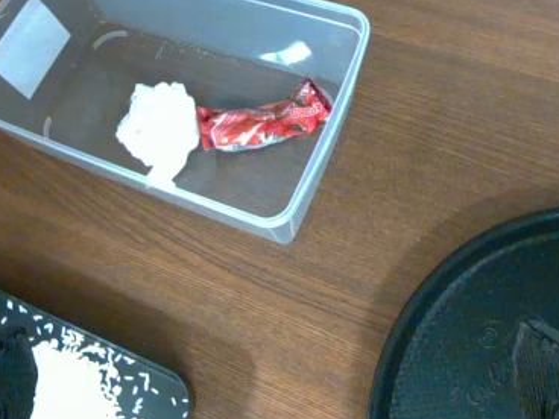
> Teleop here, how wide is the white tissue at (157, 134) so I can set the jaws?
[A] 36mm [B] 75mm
[B]
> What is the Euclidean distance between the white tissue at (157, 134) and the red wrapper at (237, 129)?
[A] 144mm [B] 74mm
[B]
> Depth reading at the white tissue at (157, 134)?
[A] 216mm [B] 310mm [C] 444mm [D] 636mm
[C]
